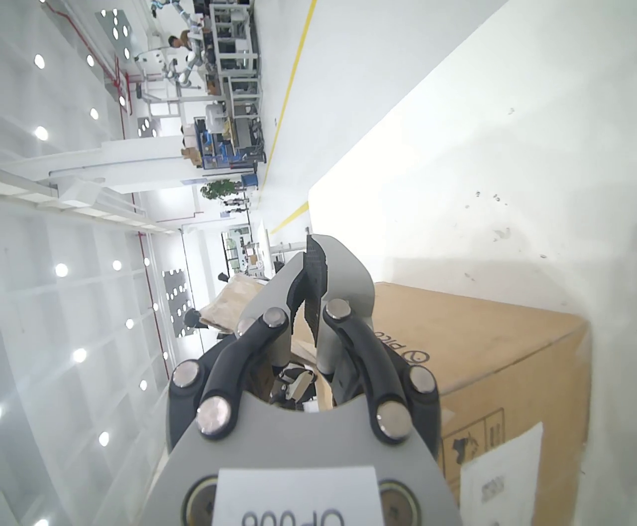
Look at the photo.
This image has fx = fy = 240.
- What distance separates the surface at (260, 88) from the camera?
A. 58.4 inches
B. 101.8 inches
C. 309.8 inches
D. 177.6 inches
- D. 177.6 inches
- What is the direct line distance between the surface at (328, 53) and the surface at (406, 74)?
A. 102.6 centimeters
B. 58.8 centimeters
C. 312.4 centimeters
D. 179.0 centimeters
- A. 102.6 centimeters
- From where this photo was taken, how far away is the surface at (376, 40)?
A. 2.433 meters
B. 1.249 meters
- B. 1.249 meters
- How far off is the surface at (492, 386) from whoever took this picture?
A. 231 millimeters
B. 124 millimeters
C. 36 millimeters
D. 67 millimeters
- B. 124 millimeters
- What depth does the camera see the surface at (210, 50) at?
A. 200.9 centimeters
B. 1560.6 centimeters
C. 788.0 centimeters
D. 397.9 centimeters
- D. 397.9 centimeters
